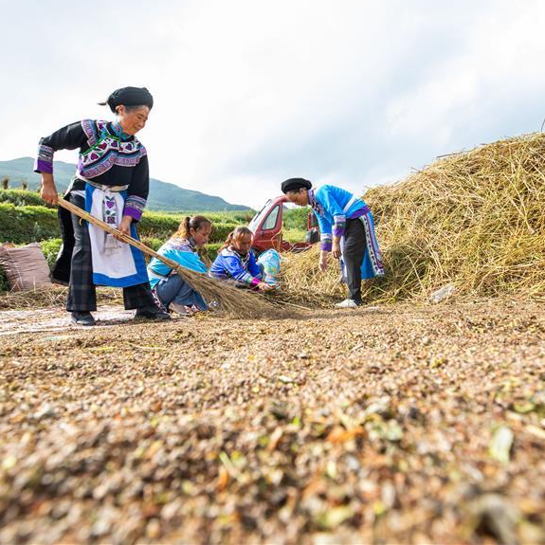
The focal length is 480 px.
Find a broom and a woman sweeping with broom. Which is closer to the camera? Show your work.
Broom: pixel (190, 276), depth: about 348.6 cm
Woman sweeping with broom: pixel (103, 201), depth: about 308.3 cm
Comparison: 308.3 < 348.6
Closer: woman sweeping with broom
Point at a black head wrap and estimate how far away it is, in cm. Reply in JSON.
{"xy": [129, 98], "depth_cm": 294.5}
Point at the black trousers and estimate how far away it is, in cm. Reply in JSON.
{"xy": [84, 273], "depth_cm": 302.5}
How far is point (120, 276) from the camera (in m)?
3.123
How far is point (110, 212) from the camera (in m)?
3.111
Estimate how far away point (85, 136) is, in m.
2.959
